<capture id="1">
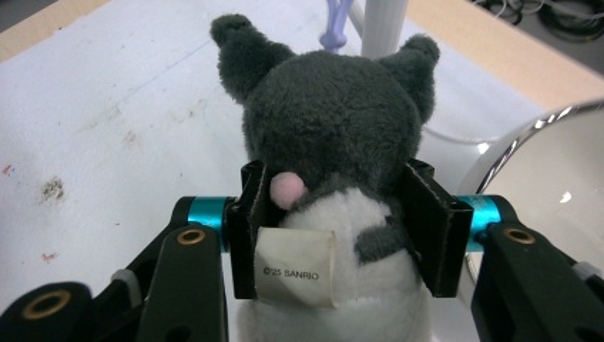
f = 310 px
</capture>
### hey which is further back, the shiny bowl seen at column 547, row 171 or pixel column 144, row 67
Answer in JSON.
{"value": "pixel column 144, row 67"}

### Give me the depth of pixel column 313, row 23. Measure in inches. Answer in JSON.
{"value_in": 11.6}

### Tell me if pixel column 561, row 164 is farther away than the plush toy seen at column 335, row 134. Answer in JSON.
{"value": true}

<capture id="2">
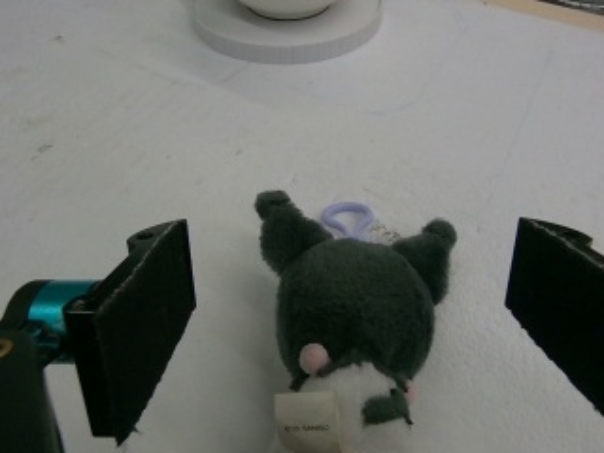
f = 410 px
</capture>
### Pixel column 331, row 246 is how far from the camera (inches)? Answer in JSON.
{"value_in": 6.1}

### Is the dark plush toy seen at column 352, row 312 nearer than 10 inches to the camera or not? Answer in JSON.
{"value": true}

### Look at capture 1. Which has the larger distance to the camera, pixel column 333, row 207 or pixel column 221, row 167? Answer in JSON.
{"value": "pixel column 221, row 167"}

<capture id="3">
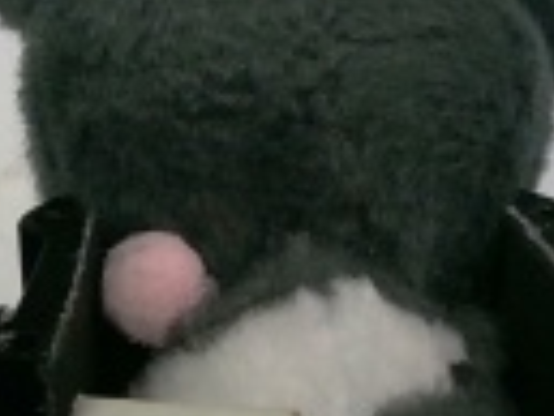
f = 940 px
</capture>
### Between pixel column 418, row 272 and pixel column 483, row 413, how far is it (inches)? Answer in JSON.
{"value_in": 0.5}

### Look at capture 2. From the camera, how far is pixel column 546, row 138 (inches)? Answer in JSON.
{"value_in": 10.4}

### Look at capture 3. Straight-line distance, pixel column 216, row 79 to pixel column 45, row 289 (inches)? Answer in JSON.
{"value_in": 0.9}

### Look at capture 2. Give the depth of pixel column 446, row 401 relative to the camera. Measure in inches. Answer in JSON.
{"value_in": 6.5}

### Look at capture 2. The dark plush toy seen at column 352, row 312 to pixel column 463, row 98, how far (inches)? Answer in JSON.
{"value_in": 8.7}

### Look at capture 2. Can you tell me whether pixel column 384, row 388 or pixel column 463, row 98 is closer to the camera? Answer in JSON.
{"value": "pixel column 384, row 388"}

